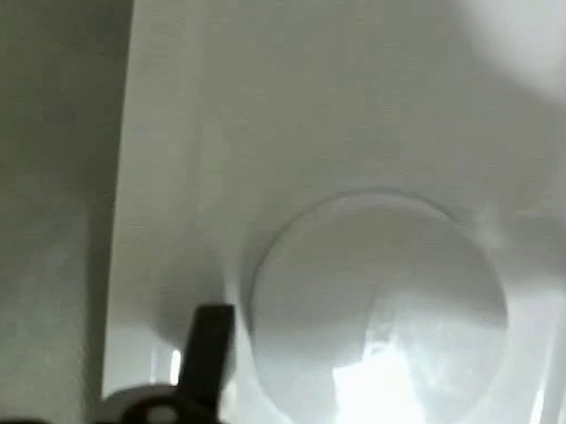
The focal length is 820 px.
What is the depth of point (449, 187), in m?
0.190
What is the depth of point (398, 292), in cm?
18.7
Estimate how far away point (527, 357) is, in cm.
20.1
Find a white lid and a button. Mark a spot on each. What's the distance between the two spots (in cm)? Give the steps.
White lid: at (368, 84), depth ≈ 18.3 cm
Button: at (378, 317), depth ≈ 18.7 cm
Gap in the image plane ≈ 5.2 cm
Depth gap = 18.7 − 18.3 = 0.4 cm
Distance = √(gap in the image plane² + depth gap²) = √(5.2² + 0.4²) = 5.2 cm
